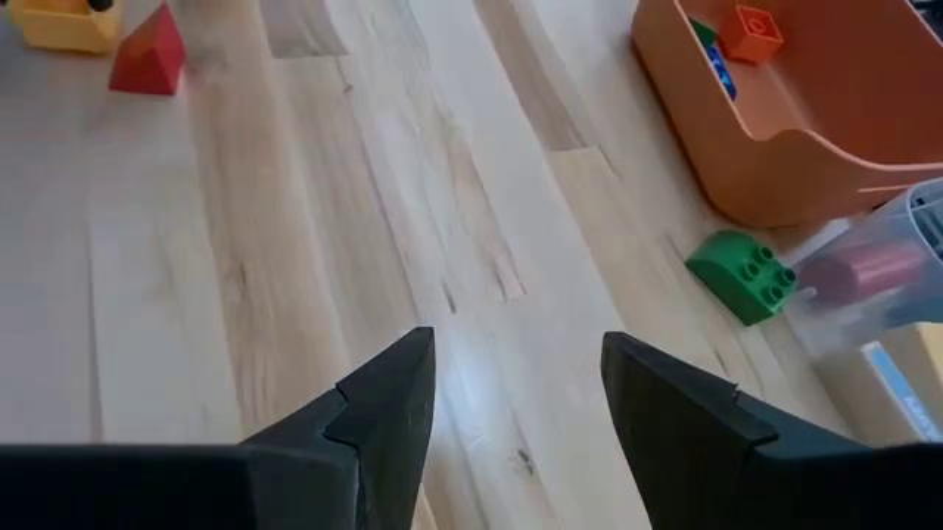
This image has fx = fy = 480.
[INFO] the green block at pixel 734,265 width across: 5 cm
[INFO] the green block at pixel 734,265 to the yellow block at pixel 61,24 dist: 34 cm
